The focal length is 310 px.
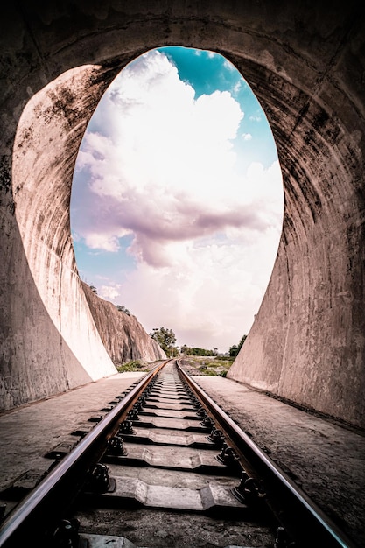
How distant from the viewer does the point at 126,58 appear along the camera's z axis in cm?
475

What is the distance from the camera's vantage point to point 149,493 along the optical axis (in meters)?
1.93

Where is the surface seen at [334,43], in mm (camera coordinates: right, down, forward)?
(1863, -2821, 3812)

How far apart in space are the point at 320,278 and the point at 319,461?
11.6 ft

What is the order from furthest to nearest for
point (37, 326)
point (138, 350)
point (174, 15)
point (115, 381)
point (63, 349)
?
point (138, 350) > point (115, 381) > point (63, 349) > point (37, 326) > point (174, 15)

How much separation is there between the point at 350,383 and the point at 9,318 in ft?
16.9

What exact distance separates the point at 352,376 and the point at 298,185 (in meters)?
3.68

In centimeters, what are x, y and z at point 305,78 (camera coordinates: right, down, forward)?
(173, -274, 437)

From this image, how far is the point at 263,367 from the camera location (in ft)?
27.5

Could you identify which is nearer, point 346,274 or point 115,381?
point 346,274

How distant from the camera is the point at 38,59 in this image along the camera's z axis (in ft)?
13.2

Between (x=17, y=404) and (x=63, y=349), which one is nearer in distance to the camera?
(x=17, y=404)

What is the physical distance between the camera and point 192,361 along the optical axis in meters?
32.4

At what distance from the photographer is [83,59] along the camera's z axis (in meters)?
4.38

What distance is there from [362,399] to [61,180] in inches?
253

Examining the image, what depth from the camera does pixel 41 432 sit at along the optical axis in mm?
3256

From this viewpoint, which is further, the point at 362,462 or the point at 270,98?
the point at 270,98

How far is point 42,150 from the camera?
513 cm

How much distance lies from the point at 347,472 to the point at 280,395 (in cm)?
439

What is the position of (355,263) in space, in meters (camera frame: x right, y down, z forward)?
(2.58, -0.15, 4.64)

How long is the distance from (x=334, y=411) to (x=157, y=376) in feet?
22.8

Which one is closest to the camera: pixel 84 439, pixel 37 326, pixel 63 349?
pixel 84 439

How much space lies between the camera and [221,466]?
237cm
